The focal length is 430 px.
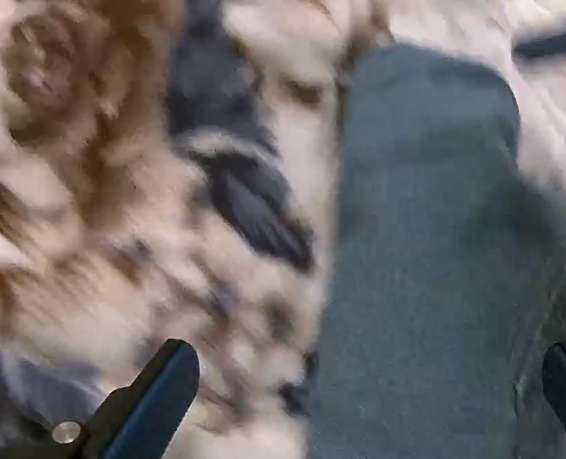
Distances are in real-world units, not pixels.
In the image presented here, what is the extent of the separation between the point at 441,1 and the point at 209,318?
203 mm

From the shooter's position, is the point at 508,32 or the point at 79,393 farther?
the point at 508,32

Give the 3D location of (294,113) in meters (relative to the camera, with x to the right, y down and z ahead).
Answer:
(0.004, -0.047, 0.168)

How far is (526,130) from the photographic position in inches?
8.40

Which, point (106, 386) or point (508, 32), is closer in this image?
point (106, 386)

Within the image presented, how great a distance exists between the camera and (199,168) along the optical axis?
0.498ft

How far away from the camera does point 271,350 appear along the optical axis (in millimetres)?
152

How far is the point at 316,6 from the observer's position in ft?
0.57

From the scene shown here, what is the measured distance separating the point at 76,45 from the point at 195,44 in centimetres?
4.8

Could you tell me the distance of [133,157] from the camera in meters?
0.14

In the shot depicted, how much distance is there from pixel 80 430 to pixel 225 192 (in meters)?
0.10

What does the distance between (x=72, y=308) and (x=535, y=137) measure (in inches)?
9.82

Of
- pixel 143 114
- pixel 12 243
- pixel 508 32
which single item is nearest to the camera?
pixel 12 243

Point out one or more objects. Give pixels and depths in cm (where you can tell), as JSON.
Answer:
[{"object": "blue denim pants", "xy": [434, 301]}, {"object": "floral blanket", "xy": [19, 94], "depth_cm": 12.7}]

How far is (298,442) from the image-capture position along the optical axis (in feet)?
0.49

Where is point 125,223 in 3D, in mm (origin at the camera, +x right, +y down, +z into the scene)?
(-55, -2, 140)

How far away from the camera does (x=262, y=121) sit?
0.534ft

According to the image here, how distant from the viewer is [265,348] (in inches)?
5.95
